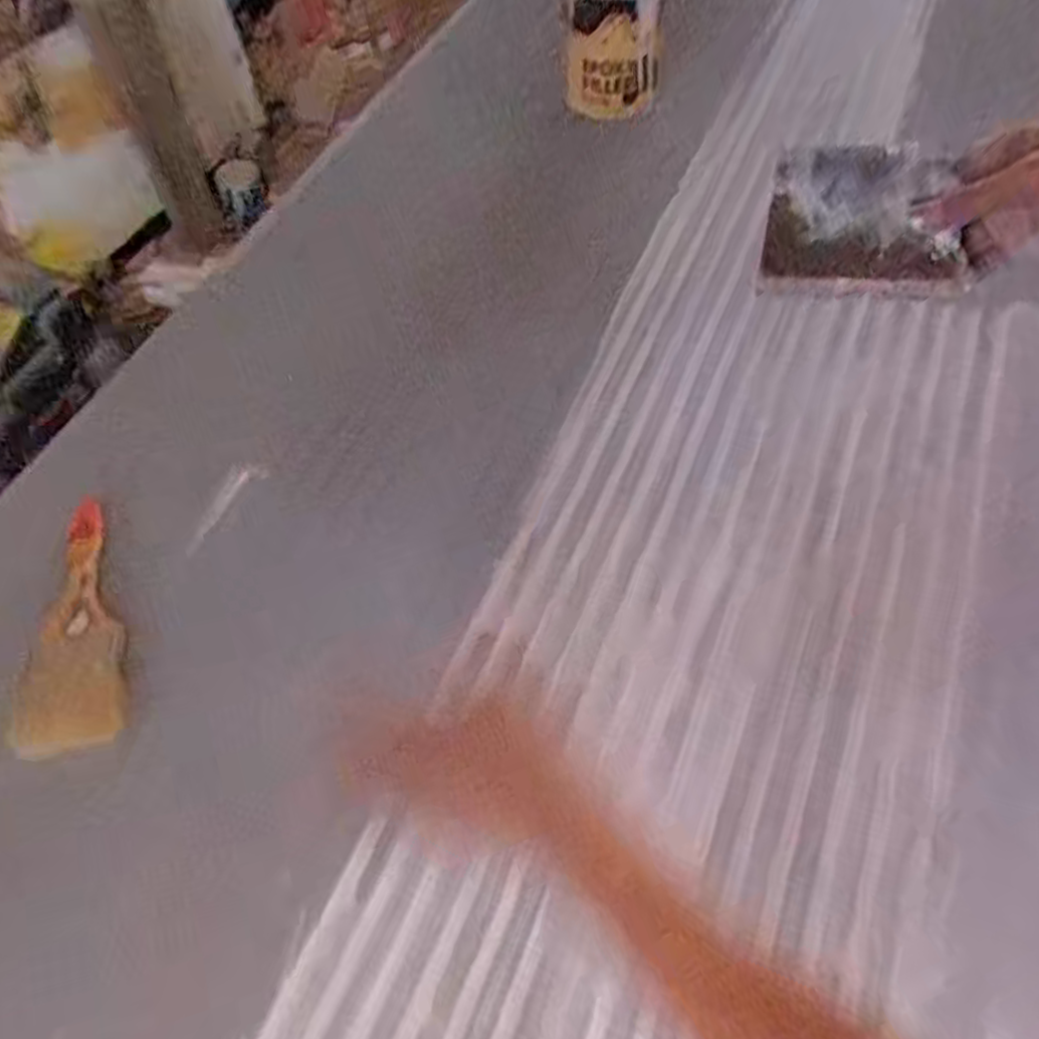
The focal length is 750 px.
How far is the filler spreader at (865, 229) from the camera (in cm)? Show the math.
Opposite edges: (764, 230), (965, 230)
Physical size: about 12.1 cm
Apparent size = 965 - 764 = 201 px
Distance from the camera = focal length * physical size / apparent size = 750 * 12.1 / 201 = 45.1 cm
